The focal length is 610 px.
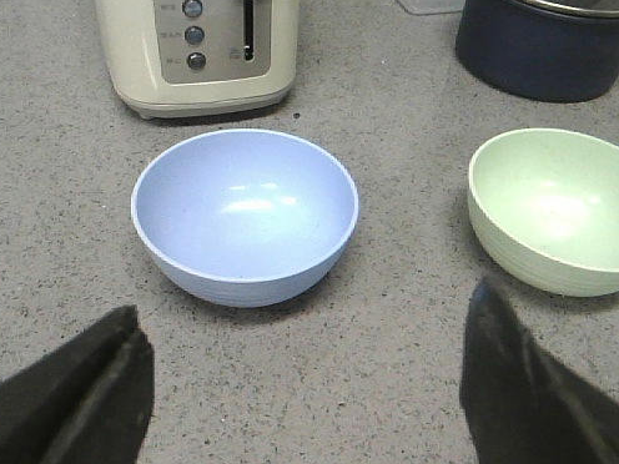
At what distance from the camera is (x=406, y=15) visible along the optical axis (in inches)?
25.51

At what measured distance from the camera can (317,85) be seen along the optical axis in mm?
544

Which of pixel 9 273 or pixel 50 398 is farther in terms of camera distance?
pixel 9 273

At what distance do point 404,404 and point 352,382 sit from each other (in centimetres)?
3.0

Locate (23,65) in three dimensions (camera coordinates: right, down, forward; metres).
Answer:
(-0.248, -0.145, 0.536)

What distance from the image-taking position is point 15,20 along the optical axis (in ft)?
1.94

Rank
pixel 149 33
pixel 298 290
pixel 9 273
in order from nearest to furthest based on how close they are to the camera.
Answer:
pixel 298 290 → pixel 9 273 → pixel 149 33

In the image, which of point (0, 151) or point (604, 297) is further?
point (0, 151)

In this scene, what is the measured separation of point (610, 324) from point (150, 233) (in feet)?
0.93

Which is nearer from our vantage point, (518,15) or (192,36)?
(192,36)

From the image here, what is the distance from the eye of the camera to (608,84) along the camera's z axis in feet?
1.83

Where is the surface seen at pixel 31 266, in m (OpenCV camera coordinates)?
(-0.171, 0.021, 0.383)

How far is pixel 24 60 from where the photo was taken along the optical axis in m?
0.54

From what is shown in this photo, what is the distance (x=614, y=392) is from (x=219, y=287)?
0.23 m

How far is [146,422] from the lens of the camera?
4.32 inches

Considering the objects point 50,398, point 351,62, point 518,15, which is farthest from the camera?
point 351,62

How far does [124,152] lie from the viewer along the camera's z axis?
46.3 cm

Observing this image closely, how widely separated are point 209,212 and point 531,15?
1.048 ft

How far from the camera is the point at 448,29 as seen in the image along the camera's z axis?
0.63 metres

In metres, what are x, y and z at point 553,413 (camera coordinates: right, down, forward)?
(0.033, 0.025, 0.084)

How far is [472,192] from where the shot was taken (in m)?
0.38

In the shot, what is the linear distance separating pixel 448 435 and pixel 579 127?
1.056ft

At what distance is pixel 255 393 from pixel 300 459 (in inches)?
1.69
